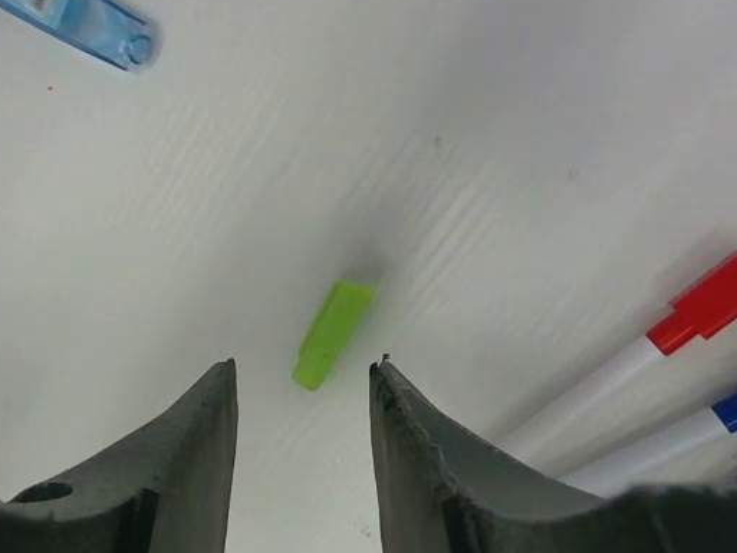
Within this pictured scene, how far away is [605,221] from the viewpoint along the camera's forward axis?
19.4 centimetres

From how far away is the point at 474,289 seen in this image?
205 mm

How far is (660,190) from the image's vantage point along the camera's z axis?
19.0 cm

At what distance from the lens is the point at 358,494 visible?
0.715 ft

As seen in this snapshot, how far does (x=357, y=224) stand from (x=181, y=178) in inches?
2.89

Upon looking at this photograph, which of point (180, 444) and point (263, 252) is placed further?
point (263, 252)

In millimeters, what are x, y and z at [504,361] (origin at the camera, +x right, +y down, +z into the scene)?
(43, 27, 203)

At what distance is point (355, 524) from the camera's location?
218 millimetres

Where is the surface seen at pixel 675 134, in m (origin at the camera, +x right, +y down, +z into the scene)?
(0.087, -0.041, 0.188)

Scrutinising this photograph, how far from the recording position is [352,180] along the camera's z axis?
216 mm

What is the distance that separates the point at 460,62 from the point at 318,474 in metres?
0.15

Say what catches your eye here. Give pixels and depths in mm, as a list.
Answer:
- red-capped pen (651, 346): 185 mm
- small green pen cap (334, 333): 212 mm
- blue-capped pen (736, 402): 178 mm

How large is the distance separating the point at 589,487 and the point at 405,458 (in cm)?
12.2

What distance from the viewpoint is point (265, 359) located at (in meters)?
0.23

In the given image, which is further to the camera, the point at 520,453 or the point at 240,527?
the point at 240,527

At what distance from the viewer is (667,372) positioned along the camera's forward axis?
0.19m

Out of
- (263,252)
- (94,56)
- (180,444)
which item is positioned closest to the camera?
(180,444)

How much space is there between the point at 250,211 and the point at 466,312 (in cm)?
8.6
